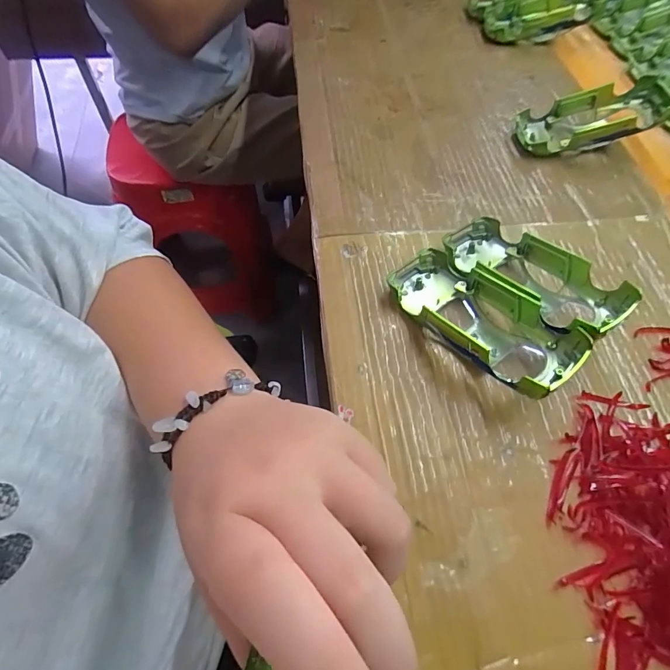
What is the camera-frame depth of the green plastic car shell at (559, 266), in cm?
28.8
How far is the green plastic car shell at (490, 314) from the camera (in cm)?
27.1
